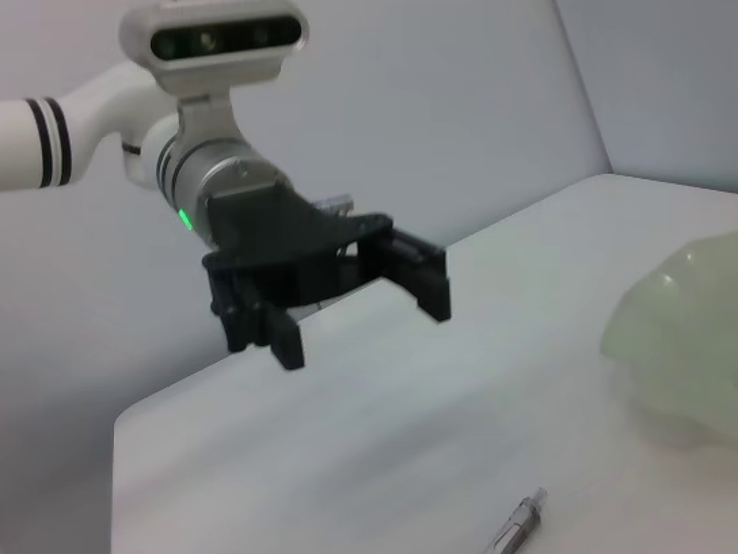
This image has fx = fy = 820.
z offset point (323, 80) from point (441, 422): 28.8 centimeters
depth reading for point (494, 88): 90.3 centimeters
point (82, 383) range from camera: 85.0 centimeters
